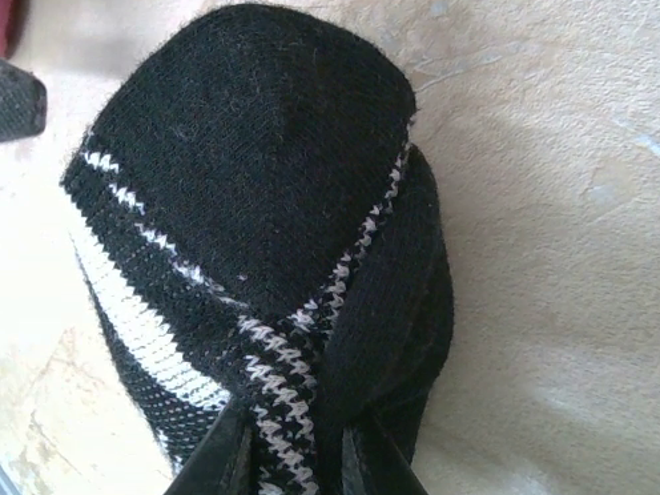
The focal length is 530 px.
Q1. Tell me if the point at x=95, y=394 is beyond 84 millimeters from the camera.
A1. yes

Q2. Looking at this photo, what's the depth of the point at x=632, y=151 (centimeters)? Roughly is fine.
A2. The range from the camera to the point at x=632, y=151 is 9 centimeters.

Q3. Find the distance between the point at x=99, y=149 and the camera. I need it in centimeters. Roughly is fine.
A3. Looking through the camera, the point at x=99, y=149 is about 8 centimeters away.

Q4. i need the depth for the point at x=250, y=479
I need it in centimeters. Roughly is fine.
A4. The distance between the lens and the point at x=250, y=479 is 8 centimeters.

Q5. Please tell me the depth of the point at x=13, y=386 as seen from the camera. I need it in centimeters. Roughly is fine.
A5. The estimated depth of the point at x=13, y=386 from the camera is 26 centimeters.

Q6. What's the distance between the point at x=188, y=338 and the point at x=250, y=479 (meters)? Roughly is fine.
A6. Measured in 3D, the distance from the point at x=188, y=338 to the point at x=250, y=479 is 0.02 meters.

